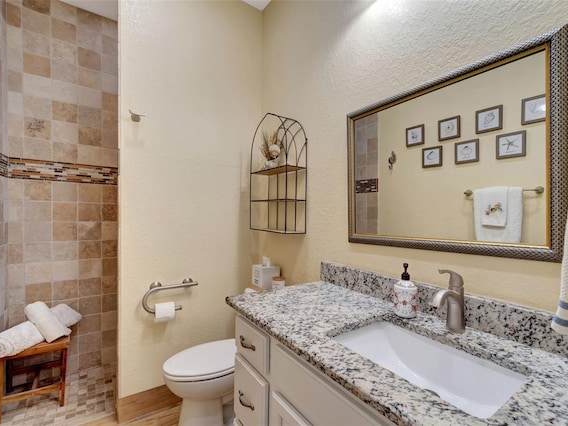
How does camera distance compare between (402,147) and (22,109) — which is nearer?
(402,147)

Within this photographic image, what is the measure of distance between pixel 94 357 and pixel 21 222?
3.68ft

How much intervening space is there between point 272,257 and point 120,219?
936 millimetres

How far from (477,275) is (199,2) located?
2156 mm

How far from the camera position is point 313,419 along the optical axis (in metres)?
0.72

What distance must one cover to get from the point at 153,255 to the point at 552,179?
71.0 inches

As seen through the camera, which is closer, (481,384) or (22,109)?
(481,384)

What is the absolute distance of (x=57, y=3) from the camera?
2.02 metres

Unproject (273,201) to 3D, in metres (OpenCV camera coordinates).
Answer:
(-0.06, -0.07, 1.77)

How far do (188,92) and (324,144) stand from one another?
94 centimetres

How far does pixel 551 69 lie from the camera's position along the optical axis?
0.71 meters

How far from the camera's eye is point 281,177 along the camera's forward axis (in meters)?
1.82

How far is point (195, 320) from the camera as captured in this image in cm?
180

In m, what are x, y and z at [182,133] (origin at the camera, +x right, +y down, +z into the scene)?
(-0.63, -0.50, 1.74)

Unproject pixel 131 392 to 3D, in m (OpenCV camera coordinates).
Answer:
(-0.86, 1.02, 1.60)

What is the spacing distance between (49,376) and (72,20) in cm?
257

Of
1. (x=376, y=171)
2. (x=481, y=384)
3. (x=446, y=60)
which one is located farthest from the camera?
(x=376, y=171)

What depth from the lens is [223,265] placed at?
6.24ft

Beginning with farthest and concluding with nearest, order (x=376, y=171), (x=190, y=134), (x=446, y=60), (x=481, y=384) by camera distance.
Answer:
(x=190, y=134)
(x=376, y=171)
(x=446, y=60)
(x=481, y=384)

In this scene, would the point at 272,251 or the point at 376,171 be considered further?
the point at 272,251

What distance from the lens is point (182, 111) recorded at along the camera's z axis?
1738 mm

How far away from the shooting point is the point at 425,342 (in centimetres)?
85

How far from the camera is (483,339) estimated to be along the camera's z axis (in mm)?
769
